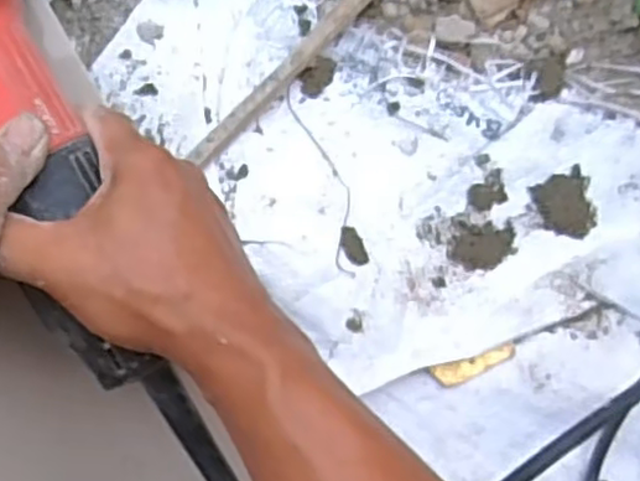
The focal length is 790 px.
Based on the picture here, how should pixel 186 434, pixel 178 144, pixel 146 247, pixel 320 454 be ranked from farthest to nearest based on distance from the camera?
pixel 178 144
pixel 186 434
pixel 146 247
pixel 320 454

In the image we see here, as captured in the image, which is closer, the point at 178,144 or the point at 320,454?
the point at 320,454

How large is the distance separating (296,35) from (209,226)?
189mm

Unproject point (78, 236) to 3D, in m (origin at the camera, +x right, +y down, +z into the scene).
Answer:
(-0.095, -0.002, 0.301)

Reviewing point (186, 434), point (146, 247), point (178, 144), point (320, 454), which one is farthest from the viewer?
point (178, 144)

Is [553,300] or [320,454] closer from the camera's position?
[320,454]

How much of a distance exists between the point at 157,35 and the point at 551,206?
9.90 inches

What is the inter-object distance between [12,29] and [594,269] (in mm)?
341

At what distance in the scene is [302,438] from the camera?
0.27 meters

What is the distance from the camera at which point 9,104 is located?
31.5 centimetres

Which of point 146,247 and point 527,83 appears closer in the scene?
point 146,247

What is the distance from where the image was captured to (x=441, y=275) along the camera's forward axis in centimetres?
46.7

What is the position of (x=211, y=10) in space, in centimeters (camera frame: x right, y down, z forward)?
(-6.5, -13.7, 45.5)

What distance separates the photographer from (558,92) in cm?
48.2

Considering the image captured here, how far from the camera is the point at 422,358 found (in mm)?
452

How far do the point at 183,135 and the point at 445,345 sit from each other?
18.9cm

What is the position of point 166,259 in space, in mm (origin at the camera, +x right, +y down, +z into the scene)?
(-60, 7, 301)

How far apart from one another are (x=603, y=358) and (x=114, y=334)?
11.47 inches

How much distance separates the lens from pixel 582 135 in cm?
48.1

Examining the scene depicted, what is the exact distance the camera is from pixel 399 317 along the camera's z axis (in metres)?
0.46

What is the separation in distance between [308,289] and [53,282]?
0.575ft

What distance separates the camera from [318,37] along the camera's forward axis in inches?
17.74

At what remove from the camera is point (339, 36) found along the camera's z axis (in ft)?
1.54
